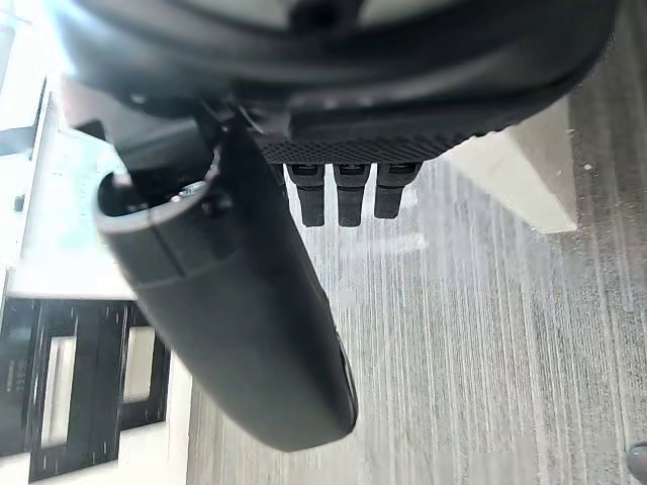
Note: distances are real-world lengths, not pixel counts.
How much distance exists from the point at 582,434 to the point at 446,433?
24.9cm

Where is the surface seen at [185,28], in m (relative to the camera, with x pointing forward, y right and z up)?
(0.038, -0.018, 0.028)

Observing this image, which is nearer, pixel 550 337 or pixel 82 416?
pixel 550 337

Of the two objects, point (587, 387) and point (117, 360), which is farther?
point (117, 360)

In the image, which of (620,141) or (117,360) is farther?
(117,360)

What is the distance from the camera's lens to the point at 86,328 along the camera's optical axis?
104.4 cm

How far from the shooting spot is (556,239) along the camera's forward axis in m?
0.56

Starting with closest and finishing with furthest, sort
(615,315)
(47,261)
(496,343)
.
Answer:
(615,315) < (496,343) < (47,261)

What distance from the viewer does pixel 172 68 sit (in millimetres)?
43

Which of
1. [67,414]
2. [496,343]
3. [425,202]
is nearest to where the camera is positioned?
[496,343]

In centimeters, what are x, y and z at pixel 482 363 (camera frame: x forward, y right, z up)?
(62.5, 31.7, -23.6)

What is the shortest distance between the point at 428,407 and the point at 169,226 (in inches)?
30.94

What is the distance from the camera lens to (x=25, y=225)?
1.18 meters

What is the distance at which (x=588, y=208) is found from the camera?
531 mm

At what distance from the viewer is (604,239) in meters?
0.51

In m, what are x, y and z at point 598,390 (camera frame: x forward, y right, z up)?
(0.494, 0.446, -0.234)

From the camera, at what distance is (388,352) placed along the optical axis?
782mm

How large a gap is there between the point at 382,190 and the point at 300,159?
71 mm

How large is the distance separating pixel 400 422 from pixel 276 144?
0.82 meters

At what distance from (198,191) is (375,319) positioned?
0.82 meters

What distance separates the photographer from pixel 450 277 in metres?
0.69

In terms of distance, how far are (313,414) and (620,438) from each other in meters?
0.67

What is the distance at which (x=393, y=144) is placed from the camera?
8.0 cm
